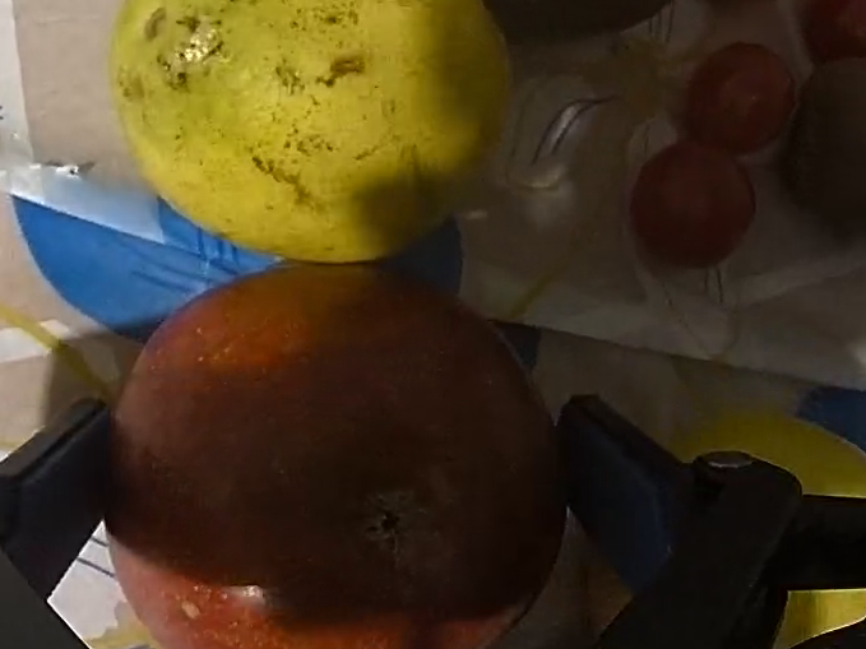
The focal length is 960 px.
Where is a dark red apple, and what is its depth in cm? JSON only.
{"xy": [337, 460], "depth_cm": 11.0}
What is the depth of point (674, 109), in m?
0.215
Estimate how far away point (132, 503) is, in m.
0.118
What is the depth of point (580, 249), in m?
0.197
